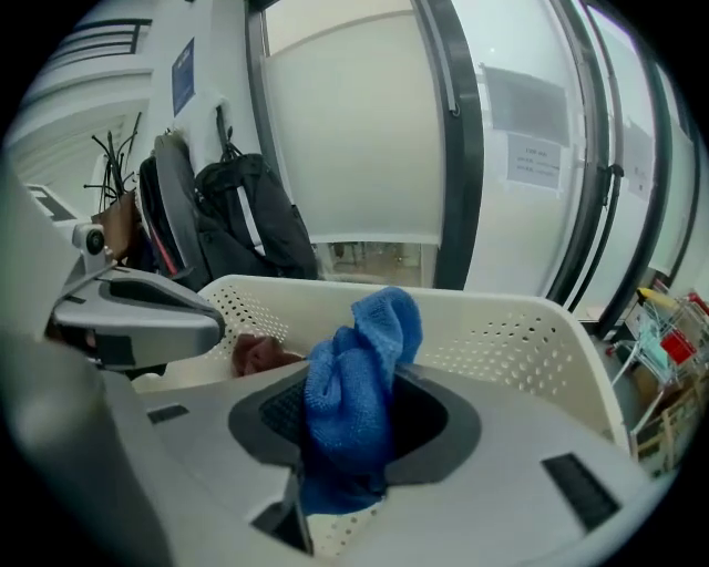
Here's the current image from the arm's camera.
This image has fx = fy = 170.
How far from the surface at column 260, row 216 is the surface at column 293, row 209, in inches? Return JSON.
Answer: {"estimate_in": 4.2}
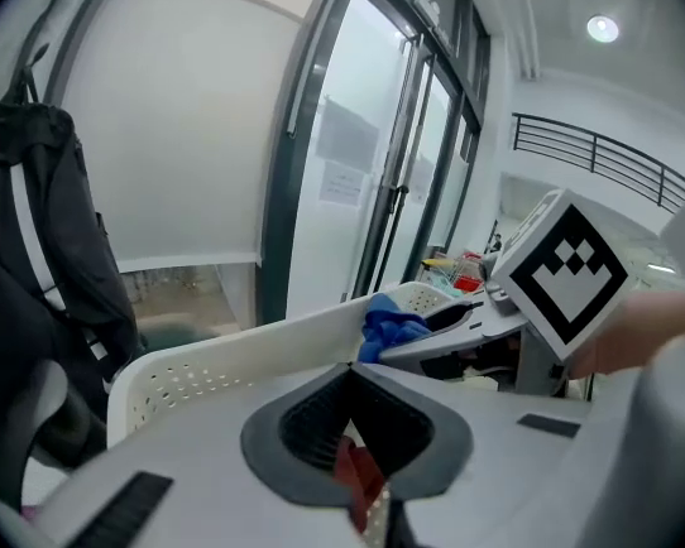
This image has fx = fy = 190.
How far from the surface at column 230, row 235 is the surface at column 263, row 274, in inches? Return JSON.
Answer: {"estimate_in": 9.8}
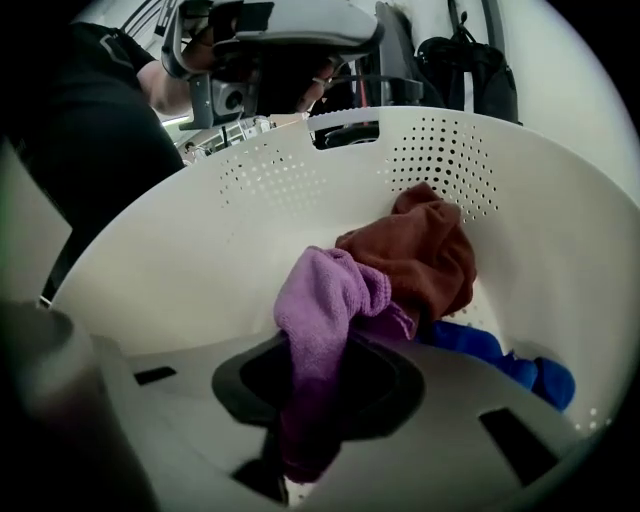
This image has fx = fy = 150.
How far from the rust-brown towel located at column 425, row 250 is the purple towel located at column 325, row 300, in inches? Return JSON.
Answer: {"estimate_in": 3.6}
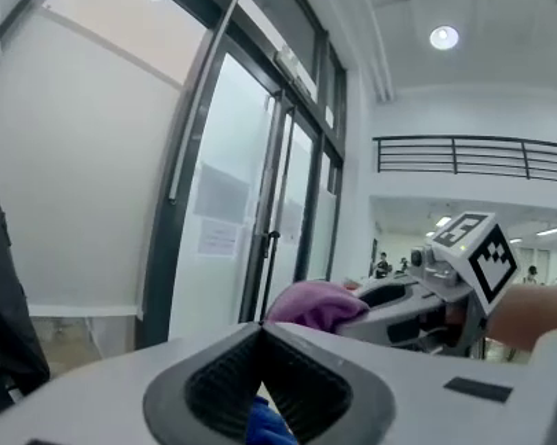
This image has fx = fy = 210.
How far from the purple towel located at column 314, row 305 is the surface at column 237, row 158, in inches? Return JSON.
Answer: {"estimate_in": 51.1}
